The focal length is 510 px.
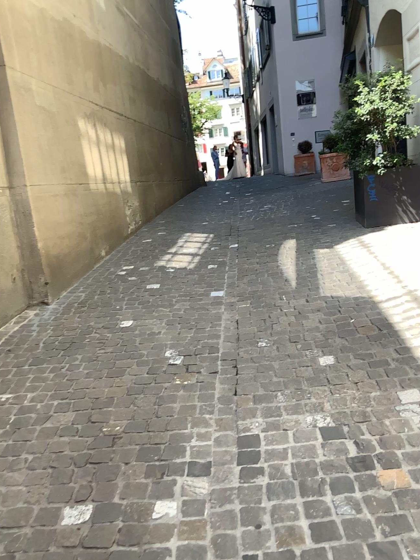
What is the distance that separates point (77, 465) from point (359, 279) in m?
2.56

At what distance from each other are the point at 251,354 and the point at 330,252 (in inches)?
79.1

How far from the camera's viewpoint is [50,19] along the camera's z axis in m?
4.87

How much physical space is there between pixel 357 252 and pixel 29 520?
11.5 ft

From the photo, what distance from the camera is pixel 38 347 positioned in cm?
343

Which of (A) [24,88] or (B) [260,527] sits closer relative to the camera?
(B) [260,527]

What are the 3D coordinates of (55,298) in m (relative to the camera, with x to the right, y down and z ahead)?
(-1.31, 0.16, 4.39)

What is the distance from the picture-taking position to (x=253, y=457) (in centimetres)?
212

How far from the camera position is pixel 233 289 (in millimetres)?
4200

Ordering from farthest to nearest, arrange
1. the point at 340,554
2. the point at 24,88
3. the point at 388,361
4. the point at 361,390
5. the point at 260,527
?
the point at 24,88 > the point at 388,361 > the point at 361,390 > the point at 260,527 > the point at 340,554

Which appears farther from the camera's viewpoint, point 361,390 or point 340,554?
point 361,390

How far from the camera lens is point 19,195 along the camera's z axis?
157 inches

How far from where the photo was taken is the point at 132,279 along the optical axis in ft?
15.5

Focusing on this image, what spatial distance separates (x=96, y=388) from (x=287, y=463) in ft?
3.97

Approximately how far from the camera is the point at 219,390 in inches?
106

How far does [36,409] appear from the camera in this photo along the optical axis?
2.65 m

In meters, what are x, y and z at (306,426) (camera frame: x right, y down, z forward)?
(0.43, 0.65, 2.26)

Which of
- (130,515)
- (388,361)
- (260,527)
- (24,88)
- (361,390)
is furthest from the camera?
(24,88)

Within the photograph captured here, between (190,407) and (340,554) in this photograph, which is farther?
(190,407)

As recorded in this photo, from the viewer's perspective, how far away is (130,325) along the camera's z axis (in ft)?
12.0

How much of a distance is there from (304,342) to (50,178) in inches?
107

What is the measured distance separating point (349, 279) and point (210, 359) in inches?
58.8

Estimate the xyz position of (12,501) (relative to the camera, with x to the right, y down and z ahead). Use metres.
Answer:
(-0.77, 0.86, 2.01)
